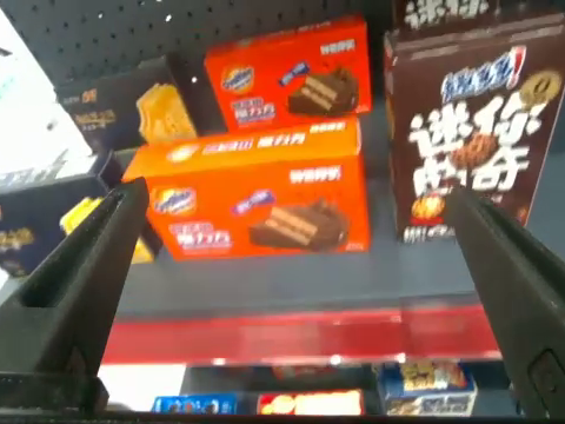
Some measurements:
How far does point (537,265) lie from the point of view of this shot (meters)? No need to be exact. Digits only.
0.09
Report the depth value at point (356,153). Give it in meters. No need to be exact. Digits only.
0.24
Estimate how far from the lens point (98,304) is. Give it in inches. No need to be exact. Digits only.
3
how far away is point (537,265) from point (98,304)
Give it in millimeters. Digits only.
101
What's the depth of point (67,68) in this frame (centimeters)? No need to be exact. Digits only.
48
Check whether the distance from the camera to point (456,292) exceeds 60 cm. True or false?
false
